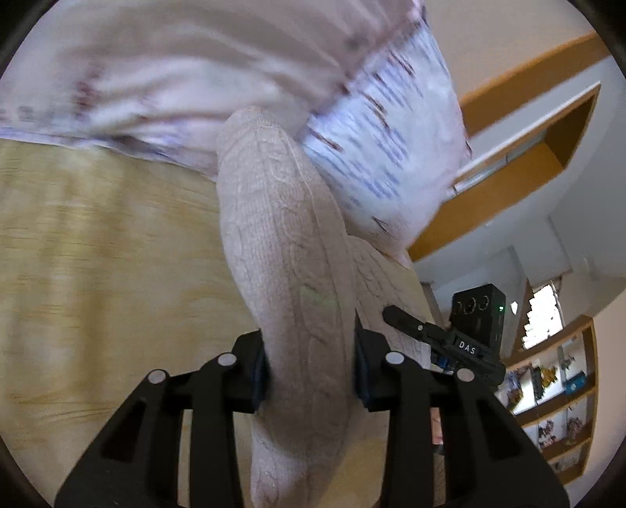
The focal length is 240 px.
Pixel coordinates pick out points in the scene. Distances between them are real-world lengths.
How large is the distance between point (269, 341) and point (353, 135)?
0.264 m

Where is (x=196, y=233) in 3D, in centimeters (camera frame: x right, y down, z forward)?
(-9.6, -1.9, 18.6)

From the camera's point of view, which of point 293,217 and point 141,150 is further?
point 141,150

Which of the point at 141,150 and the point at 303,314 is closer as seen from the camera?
the point at 303,314

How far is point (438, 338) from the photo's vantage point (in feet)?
0.669

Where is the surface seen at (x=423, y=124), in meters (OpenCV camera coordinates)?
(0.175, -0.204, 0.304)

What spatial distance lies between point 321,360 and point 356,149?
0.264m

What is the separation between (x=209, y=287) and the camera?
0.175 m

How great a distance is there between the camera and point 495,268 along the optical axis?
3.502 metres

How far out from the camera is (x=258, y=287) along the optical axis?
0.297 ft

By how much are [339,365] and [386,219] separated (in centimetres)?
33.2

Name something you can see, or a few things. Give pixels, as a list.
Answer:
- yellow patterned bedspread (98,250)
- beige cable-knit garment (282,242)

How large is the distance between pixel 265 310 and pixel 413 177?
0.348 meters

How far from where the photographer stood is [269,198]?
0.098 meters

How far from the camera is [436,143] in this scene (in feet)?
1.120

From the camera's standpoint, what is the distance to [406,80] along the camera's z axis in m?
0.249

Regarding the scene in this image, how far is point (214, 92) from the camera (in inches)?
5.90
